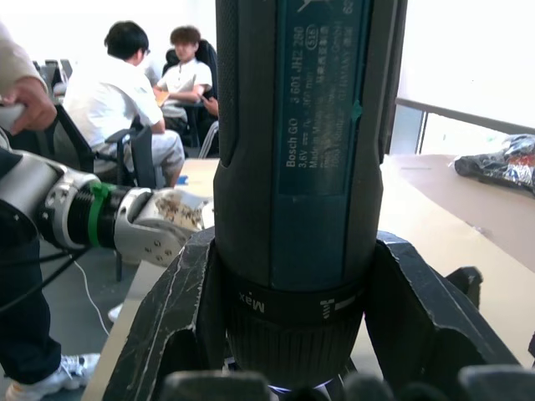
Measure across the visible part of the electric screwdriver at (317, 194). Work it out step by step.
Actual span ≈ 3.5 cm
Edge pixels: (214, 193), (381, 195)
Span in pixels = √((381 - 214)² + (195 - 193)²) = 167 px
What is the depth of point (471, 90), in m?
1.02
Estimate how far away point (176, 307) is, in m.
0.06
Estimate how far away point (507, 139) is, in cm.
58.7
